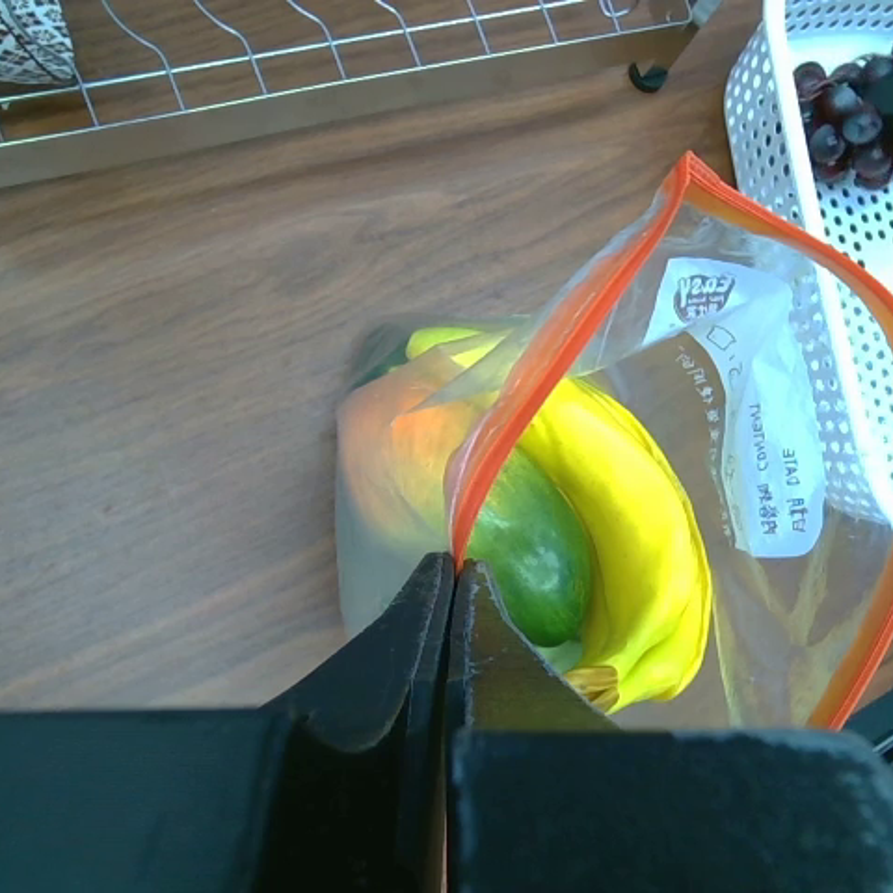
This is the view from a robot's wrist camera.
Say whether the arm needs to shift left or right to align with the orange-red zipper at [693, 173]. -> right
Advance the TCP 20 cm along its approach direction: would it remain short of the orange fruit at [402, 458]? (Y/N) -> N
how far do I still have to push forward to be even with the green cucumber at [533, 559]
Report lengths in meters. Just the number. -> 0.064
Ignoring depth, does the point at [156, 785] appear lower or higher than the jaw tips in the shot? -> lower
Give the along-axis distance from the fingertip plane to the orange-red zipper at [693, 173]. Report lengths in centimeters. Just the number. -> 9.1
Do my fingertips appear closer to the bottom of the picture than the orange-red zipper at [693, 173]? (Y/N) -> Y
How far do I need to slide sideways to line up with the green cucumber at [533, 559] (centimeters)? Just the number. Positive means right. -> 2.1
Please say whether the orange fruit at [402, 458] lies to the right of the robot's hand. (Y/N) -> N
